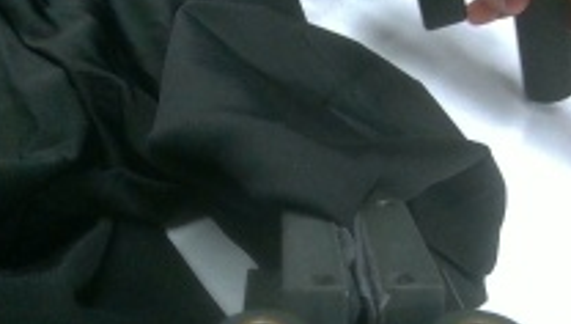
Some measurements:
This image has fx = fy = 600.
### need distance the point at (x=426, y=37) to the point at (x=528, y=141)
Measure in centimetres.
It comes to 7 cm.

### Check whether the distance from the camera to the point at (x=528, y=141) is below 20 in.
Yes

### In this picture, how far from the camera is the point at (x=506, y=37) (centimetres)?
Looks like 32 cm.

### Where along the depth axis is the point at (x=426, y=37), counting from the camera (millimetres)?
Close to 292 mm.

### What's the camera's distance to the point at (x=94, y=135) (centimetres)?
It's roughly 17 cm from the lens.

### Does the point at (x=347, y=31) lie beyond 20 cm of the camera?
Yes

